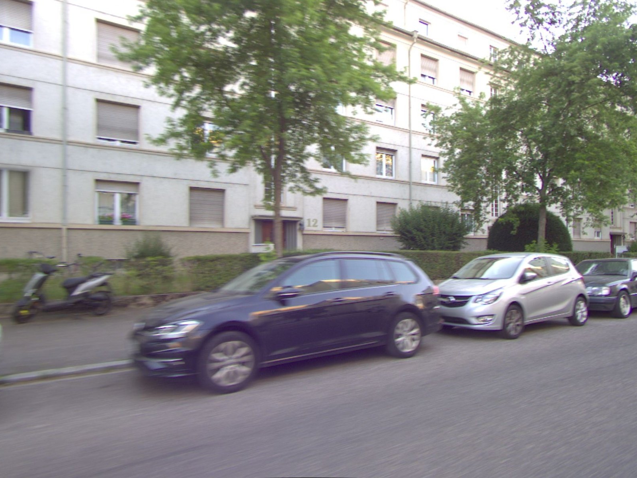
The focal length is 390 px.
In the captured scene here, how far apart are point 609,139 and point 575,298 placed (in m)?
12.2

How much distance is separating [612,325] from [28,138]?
58.8 ft

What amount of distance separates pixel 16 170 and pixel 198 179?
640 centimetres

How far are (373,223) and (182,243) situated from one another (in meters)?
10.5

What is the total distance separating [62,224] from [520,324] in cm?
1506

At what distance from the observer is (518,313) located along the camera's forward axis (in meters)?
7.06

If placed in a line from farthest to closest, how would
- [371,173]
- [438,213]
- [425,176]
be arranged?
[425,176], [371,173], [438,213]

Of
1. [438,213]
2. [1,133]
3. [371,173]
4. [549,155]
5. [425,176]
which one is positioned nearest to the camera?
[1,133]

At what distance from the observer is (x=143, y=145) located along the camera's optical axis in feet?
52.1

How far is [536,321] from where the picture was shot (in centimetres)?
823

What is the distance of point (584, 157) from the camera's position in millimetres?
14114

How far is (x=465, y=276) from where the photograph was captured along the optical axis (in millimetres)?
7367

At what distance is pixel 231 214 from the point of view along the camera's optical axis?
17812 millimetres

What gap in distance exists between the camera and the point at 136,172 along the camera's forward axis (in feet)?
51.7

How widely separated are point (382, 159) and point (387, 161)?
0.94 meters

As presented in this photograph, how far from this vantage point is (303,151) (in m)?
11.3

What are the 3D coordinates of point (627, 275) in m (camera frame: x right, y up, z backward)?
(7.51, -0.84, -9.65)

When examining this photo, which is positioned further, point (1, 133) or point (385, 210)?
point (385, 210)

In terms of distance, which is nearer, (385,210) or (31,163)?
(31,163)

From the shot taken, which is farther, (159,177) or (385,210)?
(385,210)

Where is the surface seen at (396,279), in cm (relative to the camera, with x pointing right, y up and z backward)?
(110, -55, -560)

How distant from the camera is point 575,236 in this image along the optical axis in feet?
111

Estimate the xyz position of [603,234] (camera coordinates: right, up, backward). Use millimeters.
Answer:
(26012, 420, -36252)
